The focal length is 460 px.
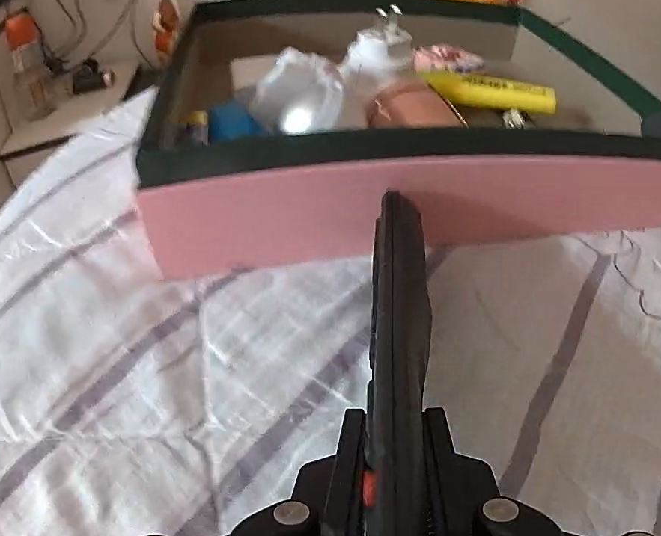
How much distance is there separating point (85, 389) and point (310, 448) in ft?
0.267

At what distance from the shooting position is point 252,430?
0.134m

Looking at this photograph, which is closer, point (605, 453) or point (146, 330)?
point (605, 453)

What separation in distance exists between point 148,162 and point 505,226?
0.148 metres

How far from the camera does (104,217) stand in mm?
204

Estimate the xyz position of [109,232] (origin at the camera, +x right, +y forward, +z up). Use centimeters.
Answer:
(-10.2, 19.6, 1.8)

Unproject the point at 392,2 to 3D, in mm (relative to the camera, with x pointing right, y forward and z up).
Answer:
(43, 324, 214)

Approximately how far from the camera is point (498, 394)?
5.60 inches

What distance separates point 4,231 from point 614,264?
0.309 meters

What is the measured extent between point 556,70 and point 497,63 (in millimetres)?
70

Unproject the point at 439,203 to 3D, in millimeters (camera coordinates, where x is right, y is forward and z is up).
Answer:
(42, 179, 26)

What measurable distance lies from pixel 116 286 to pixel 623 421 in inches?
7.87

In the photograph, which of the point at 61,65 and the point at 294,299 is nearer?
the point at 294,299

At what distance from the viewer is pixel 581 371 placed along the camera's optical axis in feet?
0.484

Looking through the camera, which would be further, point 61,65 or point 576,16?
point 576,16

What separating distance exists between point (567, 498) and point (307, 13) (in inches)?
13.83

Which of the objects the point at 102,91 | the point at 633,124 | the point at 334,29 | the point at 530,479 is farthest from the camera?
the point at 102,91

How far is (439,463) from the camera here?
8.4cm

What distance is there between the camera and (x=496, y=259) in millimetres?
189

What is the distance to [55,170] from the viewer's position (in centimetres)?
23.7

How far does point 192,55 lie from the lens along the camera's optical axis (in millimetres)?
281

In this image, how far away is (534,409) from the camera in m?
0.138

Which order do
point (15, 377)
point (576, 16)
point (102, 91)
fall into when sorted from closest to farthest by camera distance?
point (15, 377)
point (102, 91)
point (576, 16)
